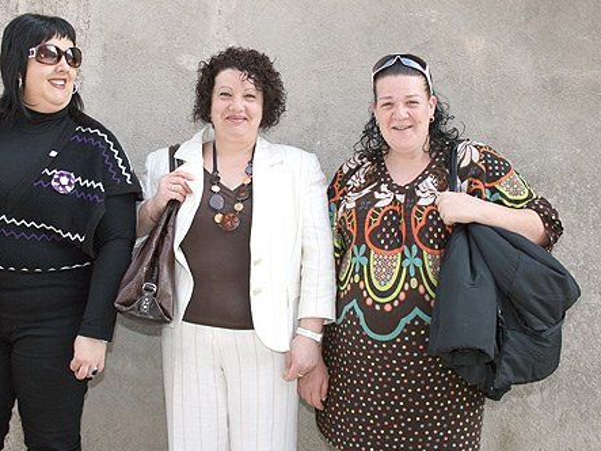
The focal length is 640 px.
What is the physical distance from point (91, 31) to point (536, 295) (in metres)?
2.59

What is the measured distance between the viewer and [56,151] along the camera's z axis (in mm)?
2492

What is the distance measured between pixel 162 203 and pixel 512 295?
53.9 inches

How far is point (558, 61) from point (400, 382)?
6.55 ft

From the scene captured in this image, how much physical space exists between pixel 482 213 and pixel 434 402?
726mm

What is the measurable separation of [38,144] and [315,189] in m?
1.14

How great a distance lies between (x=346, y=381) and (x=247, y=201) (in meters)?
0.81

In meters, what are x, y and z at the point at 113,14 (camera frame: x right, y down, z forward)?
(-1.02, -1.15, 3.40)

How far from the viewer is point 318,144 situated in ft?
11.5

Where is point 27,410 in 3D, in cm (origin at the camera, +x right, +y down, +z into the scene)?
(-108, 74, 251)

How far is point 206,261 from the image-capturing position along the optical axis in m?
2.57

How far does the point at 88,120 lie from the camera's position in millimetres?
2662

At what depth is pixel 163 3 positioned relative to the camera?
3409 mm

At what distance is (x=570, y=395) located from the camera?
3533mm

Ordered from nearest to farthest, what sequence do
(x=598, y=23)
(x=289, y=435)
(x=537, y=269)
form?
1. (x=537, y=269)
2. (x=289, y=435)
3. (x=598, y=23)

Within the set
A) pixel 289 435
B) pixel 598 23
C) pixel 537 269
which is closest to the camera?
pixel 537 269

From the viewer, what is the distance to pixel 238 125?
8.54 feet

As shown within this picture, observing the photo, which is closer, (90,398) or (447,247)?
(447,247)

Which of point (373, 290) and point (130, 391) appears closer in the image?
point (373, 290)

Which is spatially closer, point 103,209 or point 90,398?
point 103,209

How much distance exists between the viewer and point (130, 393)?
3.57m

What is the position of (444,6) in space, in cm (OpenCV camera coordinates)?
(76, -116, 343)

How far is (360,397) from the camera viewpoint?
2507 mm
